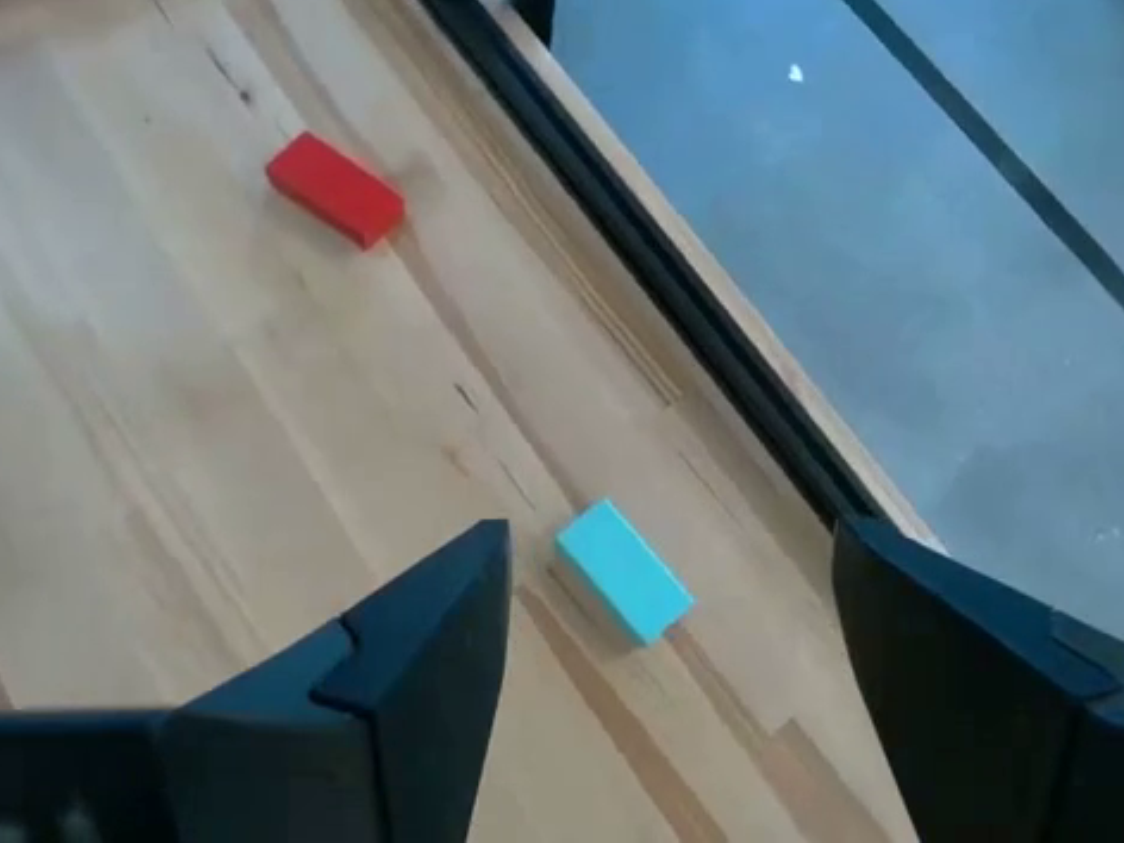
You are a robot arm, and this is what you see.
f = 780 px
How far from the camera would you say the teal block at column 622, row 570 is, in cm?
~33.5 centimeters.

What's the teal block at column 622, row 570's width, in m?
~0.031 meters.

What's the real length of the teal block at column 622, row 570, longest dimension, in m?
~0.062 meters.

